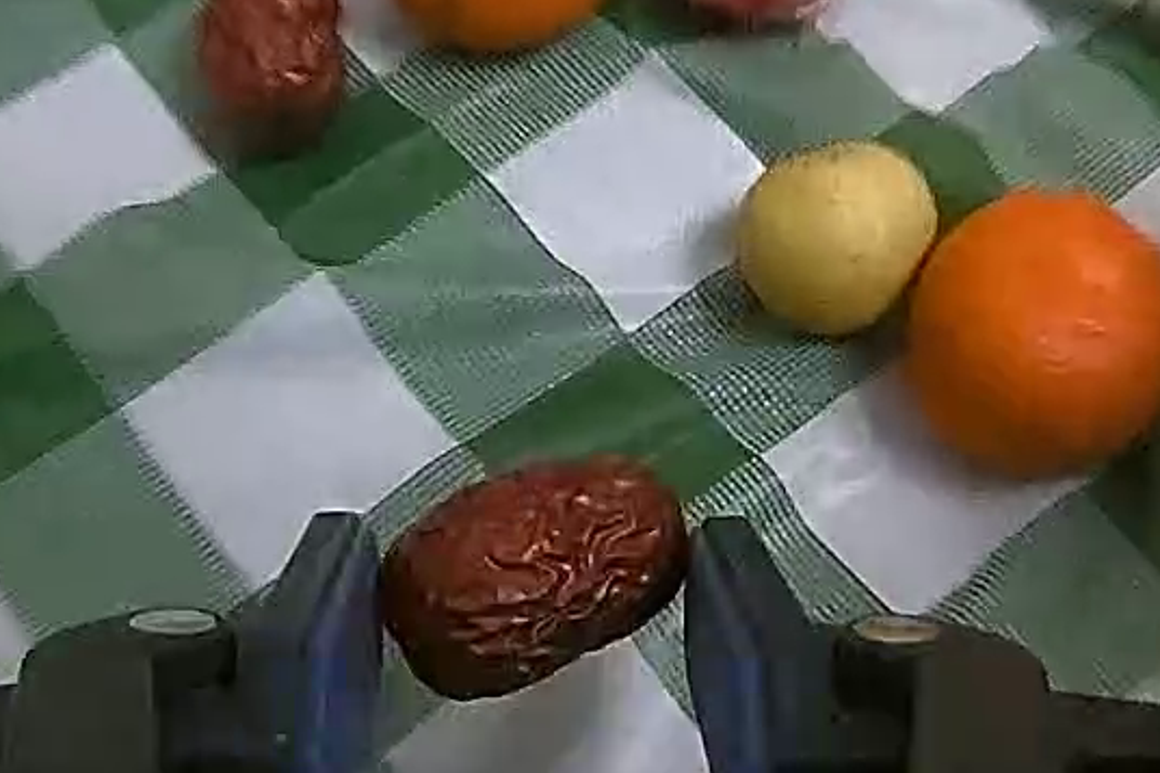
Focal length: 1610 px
How wide do my fingers need to spread to hold the small yellow fruit seen at 834,228?
approximately 0.024 m

Depth estimate for the wrinkled dark red date seen at 535,570, please.
approximately 0.137 m

distance from the small yellow fruit seen at 834,228 to the wrinkled dark red date seen at 535,570?
approximately 0.082 m

